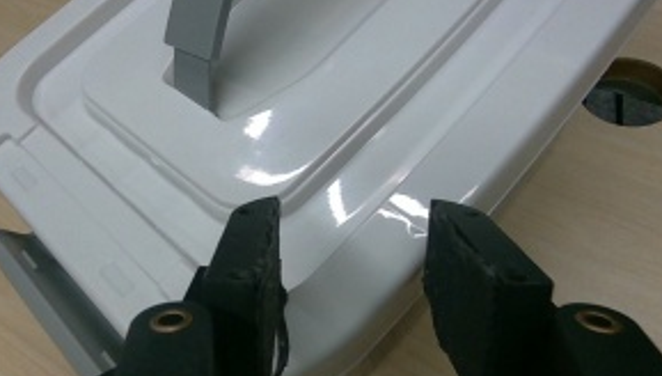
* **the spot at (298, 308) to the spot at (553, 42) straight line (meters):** 0.12
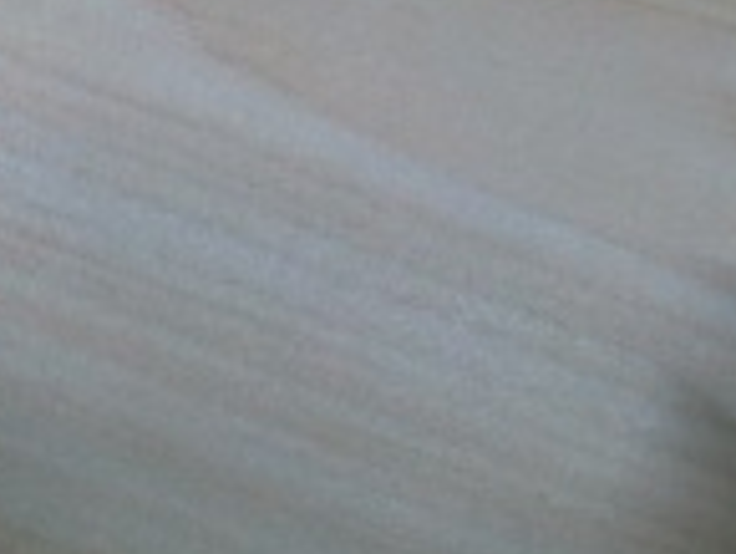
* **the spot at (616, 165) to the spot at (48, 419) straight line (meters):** 0.06
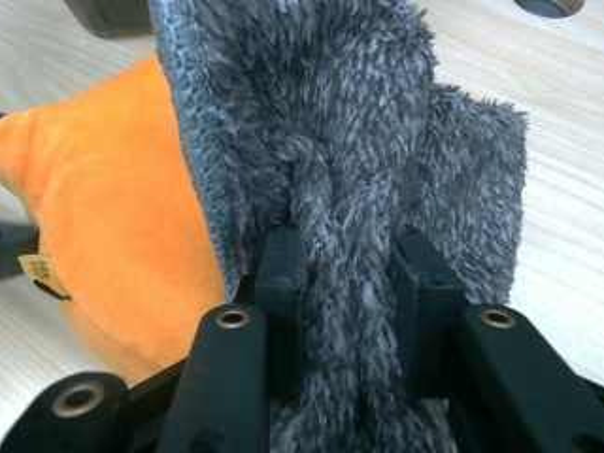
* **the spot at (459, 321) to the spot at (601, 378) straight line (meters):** 0.15
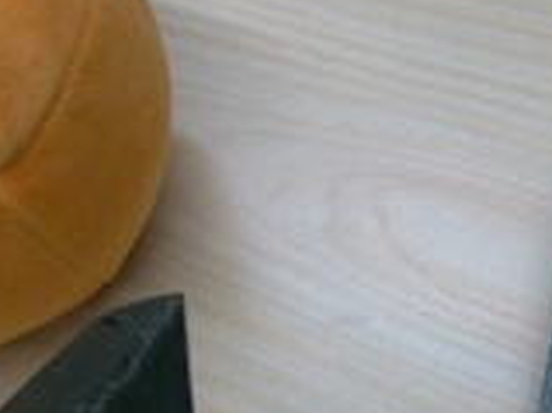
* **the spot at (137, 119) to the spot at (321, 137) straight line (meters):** 0.07
